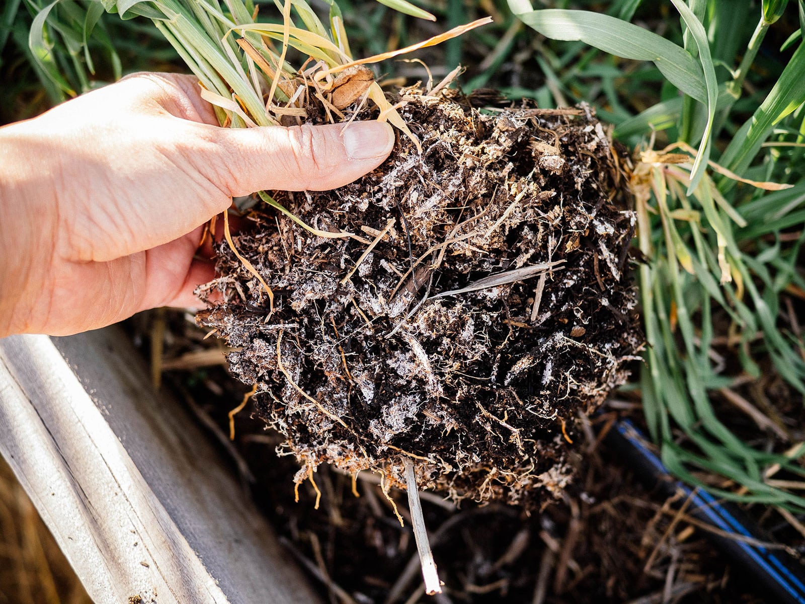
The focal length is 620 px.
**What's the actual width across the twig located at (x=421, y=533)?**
0.4 centimetres.

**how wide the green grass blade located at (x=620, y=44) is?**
1.3 centimetres.

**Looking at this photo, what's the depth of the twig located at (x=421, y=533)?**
22.7 centimetres.

